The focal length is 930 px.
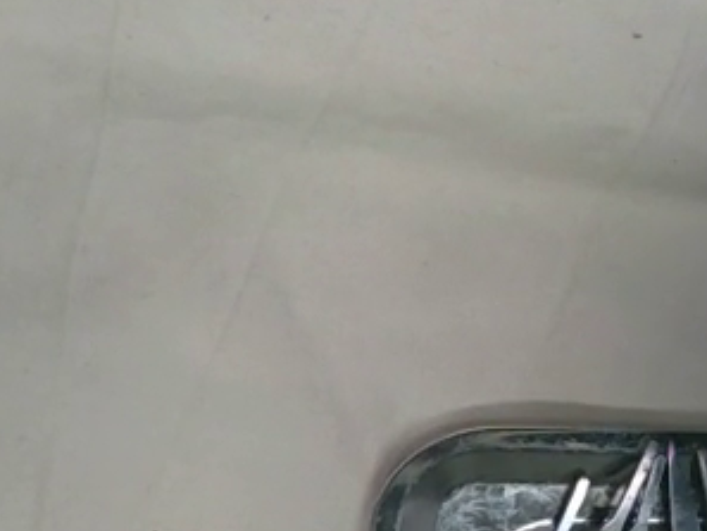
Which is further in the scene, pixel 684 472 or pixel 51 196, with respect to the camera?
pixel 684 472

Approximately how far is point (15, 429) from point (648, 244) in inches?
7.35

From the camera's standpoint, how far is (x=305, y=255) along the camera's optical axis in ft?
0.854

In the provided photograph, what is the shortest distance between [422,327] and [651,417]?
7.7 cm

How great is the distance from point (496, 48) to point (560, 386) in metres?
0.097

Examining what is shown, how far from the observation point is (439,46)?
0.832ft

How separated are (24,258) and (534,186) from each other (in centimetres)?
13.9

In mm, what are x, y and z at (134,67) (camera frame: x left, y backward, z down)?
(55, -251, -49)

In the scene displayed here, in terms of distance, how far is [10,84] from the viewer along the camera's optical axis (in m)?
0.250

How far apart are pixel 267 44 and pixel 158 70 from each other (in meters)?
0.029

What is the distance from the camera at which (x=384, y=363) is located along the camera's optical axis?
267mm

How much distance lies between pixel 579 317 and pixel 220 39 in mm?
124

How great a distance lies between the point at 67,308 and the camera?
0.259 meters

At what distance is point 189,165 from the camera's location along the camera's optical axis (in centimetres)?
25.5

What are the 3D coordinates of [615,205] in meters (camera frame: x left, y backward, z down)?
(-0.074, -0.262, -0.017)

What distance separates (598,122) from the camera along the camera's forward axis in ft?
0.846

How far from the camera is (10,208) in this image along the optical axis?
254 mm

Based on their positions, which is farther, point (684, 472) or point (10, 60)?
point (684, 472)

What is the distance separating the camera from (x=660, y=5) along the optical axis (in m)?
0.254

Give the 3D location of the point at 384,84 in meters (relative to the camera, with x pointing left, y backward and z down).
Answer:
(-0.009, -0.254, -0.047)
